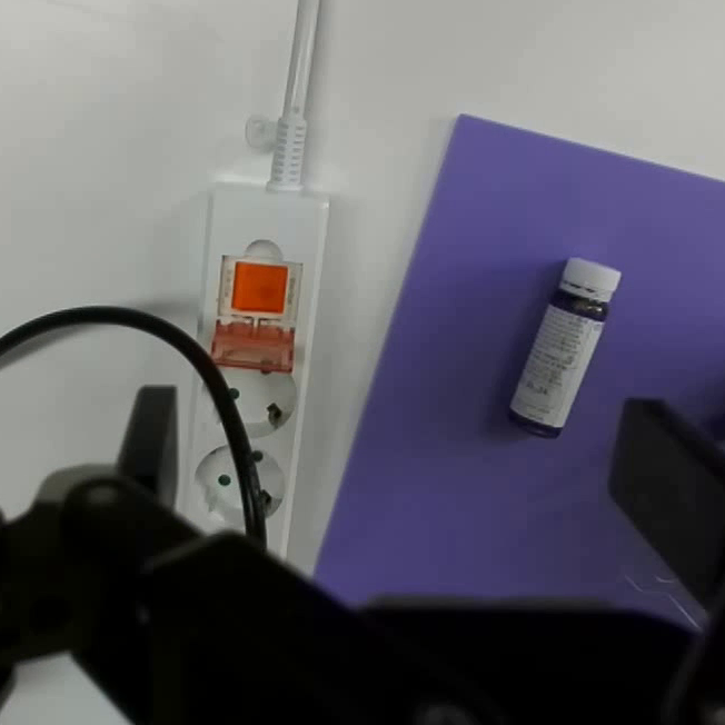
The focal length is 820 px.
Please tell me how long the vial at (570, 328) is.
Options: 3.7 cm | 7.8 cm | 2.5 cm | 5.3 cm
7.8 cm
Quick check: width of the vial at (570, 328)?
2.3 cm
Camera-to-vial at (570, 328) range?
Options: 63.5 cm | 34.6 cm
34.6 cm
